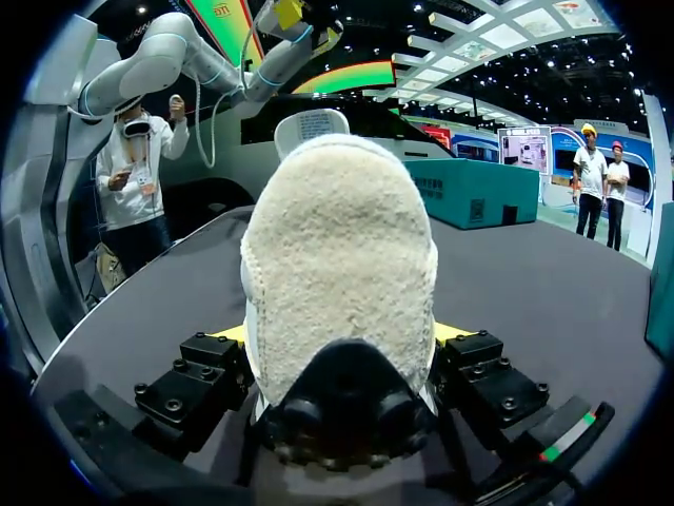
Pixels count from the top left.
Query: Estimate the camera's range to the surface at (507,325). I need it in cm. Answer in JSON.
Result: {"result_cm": 13.7}
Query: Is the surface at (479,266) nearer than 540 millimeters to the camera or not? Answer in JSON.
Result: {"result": true}
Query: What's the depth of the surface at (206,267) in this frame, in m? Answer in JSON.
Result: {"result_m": 0.293}
